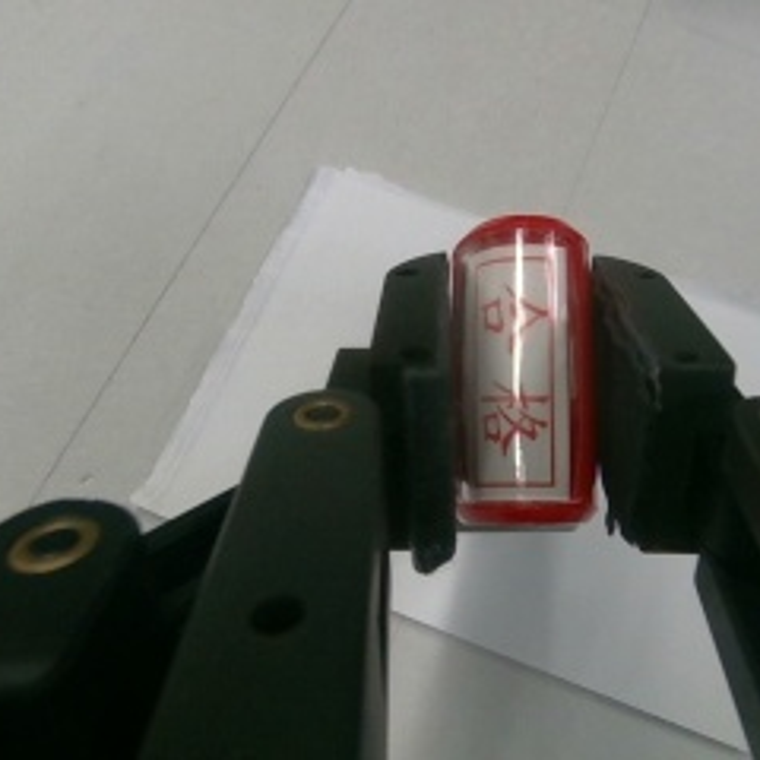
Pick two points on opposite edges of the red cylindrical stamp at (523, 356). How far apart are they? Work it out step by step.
Physical size ≈ 4.6 cm
Edges: (520, 216), (527, 523)
Size in the image = √((527 − 520)² + (523 − 216)²) = 307 px
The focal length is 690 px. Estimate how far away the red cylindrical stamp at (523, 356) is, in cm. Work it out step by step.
Distance from the camera = focal length × physical size ÷ size in the image = 690 × 4.6 ÷ 307 = 10.3 cm
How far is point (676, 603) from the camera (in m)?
0.165
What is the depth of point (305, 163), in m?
0.201
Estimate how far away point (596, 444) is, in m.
0.103
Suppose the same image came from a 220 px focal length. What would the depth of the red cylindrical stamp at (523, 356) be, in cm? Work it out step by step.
Distance from the camera = focal length × physical size ÷ size in the image = 220 × 4.6 ÷ 307 = 3.3 cm
